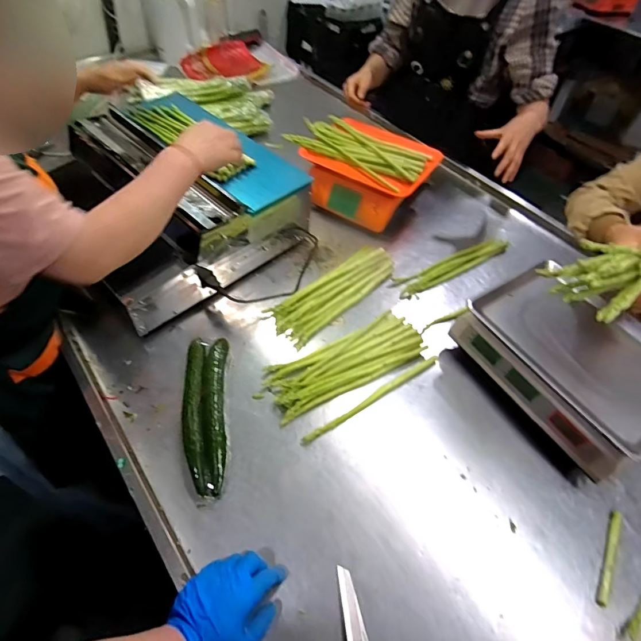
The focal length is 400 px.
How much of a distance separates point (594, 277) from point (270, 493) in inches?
20.69

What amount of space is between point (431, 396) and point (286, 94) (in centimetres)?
132.0

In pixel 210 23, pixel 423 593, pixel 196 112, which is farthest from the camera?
pixel 210 23

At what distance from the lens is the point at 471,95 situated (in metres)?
1.143

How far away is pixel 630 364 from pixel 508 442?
0.847 ft

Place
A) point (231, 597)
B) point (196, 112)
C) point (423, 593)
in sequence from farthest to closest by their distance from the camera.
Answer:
point (196, 112)
point (423, 593)
point (231, 597)

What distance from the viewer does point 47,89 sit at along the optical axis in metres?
1.185

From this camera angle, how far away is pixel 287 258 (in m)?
0.932

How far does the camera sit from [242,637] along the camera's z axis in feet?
1.548

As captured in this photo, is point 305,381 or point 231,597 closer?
point 231,597

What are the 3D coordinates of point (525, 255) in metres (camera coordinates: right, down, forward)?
(0.515, -0.162, 1.009)

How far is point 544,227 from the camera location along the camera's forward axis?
1078mm

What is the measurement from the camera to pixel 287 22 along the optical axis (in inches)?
73.67

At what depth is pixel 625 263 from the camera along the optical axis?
1.690 feet

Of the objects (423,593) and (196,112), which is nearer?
(423,593)

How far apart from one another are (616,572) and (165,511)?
659 millimetres

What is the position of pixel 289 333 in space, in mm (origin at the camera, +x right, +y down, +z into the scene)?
(-62, 27, 793)

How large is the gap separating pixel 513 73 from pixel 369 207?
544 mm

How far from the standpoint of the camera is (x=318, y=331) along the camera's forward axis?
2.650 ft

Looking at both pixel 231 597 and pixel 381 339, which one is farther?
pixel 381 339

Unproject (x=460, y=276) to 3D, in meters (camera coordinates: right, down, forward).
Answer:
(0.330, -0.103, 0.946)

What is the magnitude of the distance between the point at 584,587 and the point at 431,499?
0.758 ft

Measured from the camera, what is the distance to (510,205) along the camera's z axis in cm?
113.2
